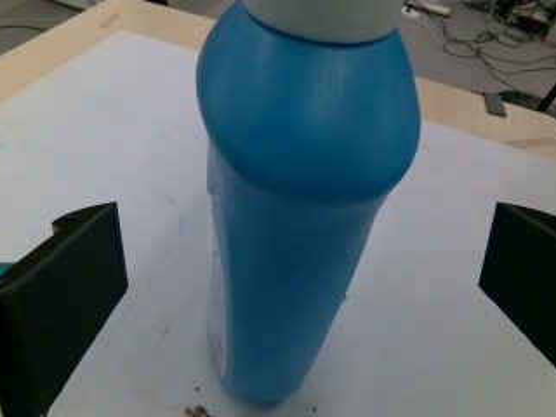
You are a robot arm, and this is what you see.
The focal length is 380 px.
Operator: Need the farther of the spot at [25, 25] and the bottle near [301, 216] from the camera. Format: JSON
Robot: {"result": "spot at [25, 25]"}
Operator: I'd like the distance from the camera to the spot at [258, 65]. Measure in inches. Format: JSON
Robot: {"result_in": 2.9}
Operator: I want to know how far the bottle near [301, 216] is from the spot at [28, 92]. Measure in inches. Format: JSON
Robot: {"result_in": 13.6}
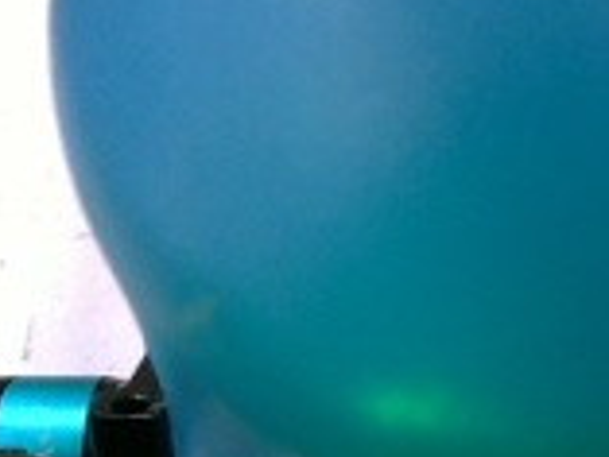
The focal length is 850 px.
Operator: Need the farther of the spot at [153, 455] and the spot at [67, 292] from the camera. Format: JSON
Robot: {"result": "spot at [67, 292]"}
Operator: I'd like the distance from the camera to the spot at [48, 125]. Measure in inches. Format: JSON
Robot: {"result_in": 11.4}
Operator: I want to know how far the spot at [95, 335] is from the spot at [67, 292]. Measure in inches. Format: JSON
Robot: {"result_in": 0.7}
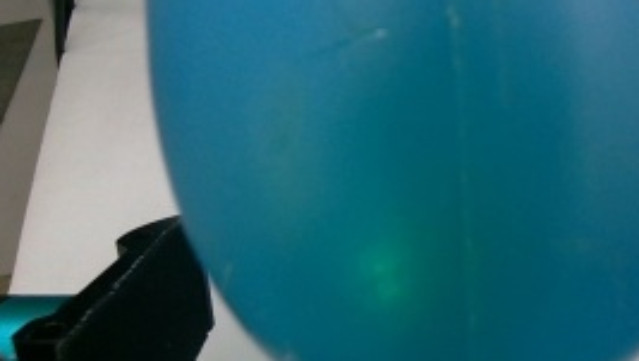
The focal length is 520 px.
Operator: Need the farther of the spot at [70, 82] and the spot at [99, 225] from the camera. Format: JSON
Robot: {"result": "spot at [70, 82]"}
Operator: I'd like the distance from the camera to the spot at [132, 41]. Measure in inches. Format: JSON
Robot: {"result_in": 12.9}
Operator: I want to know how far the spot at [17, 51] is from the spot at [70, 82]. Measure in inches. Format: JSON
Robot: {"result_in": 52.4}
